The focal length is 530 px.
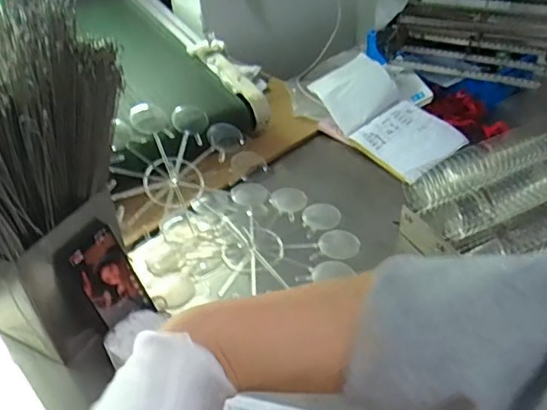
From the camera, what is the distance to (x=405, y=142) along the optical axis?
3.294 feet

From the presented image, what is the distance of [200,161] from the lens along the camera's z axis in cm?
96.4

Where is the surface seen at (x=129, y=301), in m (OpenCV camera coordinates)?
(-0.195, 0.131, 0.717)

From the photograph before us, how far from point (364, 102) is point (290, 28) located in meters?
0.776

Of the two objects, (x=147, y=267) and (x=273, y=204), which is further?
(x=273, y=204)

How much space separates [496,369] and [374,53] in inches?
42.85

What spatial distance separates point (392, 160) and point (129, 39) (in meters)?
0.613

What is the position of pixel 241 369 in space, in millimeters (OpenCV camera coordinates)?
(-16, 83, 266)

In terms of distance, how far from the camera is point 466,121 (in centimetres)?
106.6

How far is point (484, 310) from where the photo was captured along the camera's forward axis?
24.9 centimetres

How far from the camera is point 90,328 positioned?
0.728 m

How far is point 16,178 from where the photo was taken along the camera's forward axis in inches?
22.69

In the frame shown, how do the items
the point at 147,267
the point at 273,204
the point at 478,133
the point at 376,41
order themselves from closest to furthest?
1. the point at 147,267
2. the point at 273,204
3. the point at 478,133
4. the point at 376,41

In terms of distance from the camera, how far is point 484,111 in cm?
105.3

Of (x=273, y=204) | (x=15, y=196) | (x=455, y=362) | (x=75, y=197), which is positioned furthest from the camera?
(x=273, y=204)

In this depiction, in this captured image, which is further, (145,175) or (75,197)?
(145,175)

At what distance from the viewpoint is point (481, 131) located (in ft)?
3.470

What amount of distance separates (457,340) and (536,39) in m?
0.976

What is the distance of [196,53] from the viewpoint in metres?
1.093

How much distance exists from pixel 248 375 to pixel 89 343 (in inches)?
20.85

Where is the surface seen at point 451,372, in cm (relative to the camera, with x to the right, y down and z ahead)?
(8.3, 7.8, 24.8)

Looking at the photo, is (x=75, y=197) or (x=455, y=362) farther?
(x=75, y=197)

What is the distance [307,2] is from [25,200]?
1.314 meters
